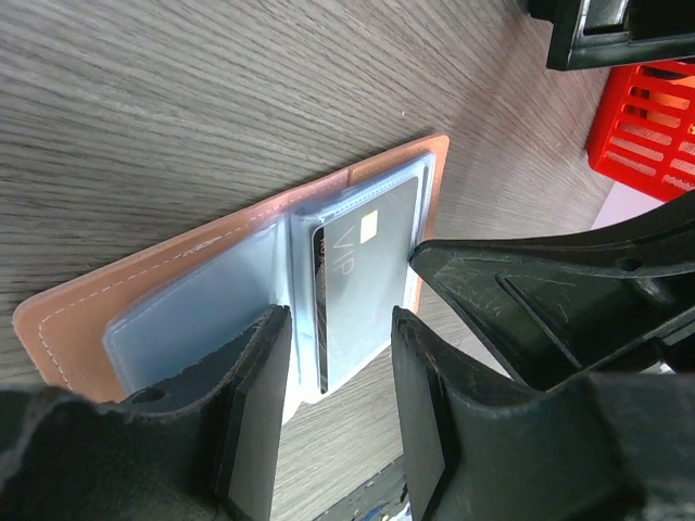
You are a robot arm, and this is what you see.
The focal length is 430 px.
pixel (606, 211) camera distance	64.6 centimeters
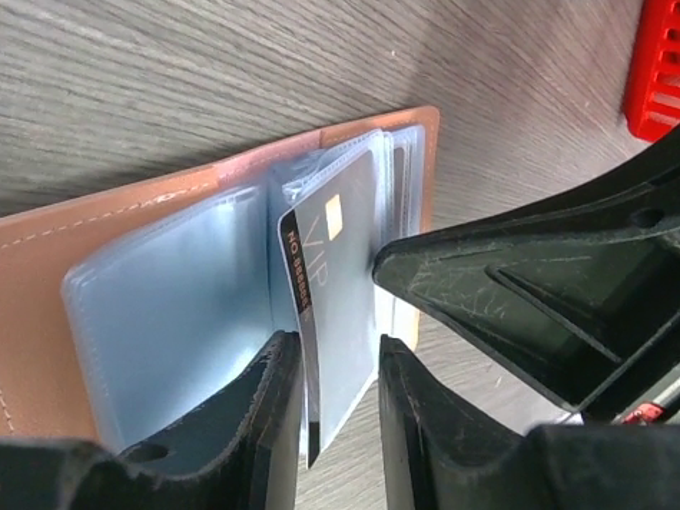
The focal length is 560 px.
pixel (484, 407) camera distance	38.7 centimeters
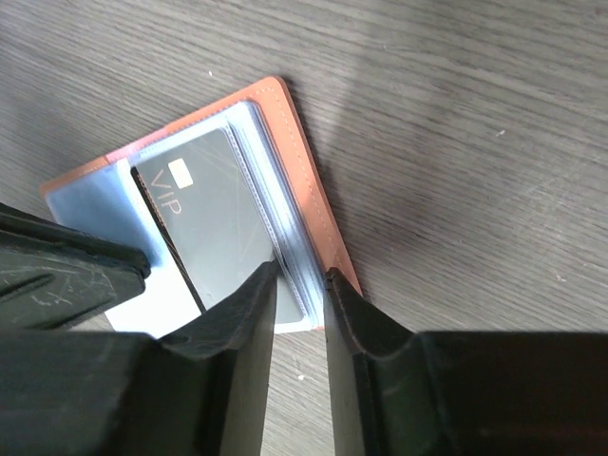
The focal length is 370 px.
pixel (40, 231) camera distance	15.9 centimeters
